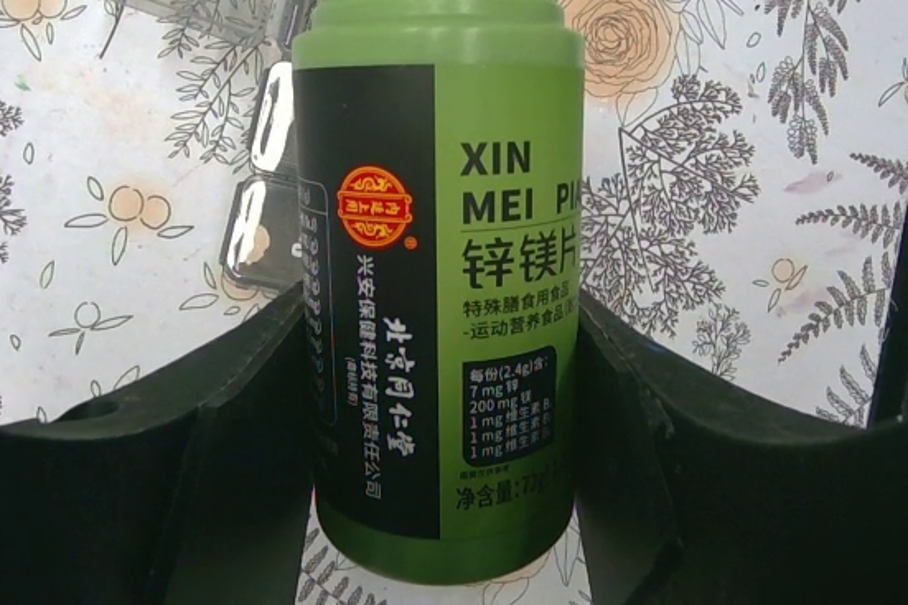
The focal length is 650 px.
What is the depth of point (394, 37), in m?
0.09
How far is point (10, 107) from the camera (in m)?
0.17
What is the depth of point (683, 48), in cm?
19.6
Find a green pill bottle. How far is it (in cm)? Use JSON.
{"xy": [439, 61], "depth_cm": 8.7}
